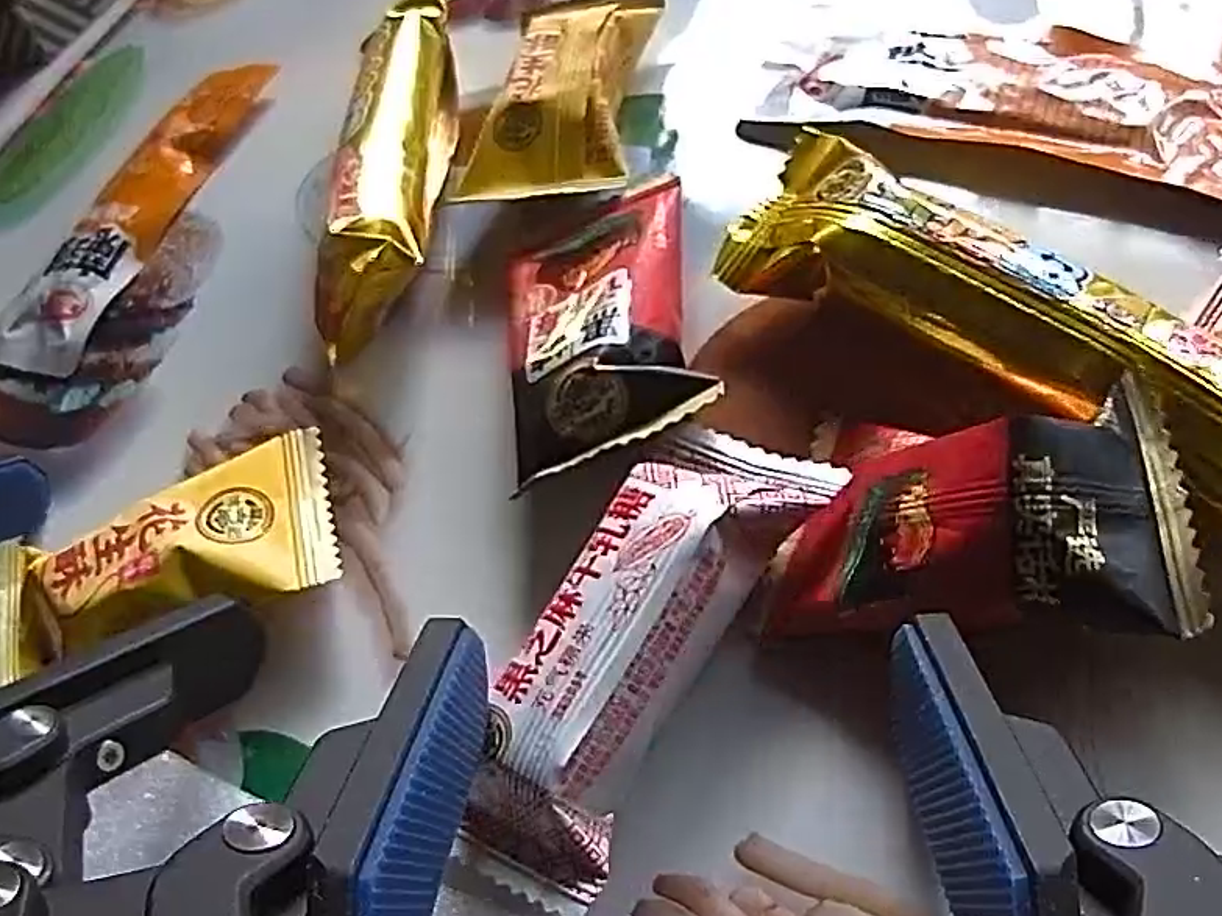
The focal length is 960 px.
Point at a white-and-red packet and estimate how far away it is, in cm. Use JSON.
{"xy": [662, 578], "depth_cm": 12.6}
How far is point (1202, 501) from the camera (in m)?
0.119
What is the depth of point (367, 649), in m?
0.150
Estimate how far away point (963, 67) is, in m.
0.196
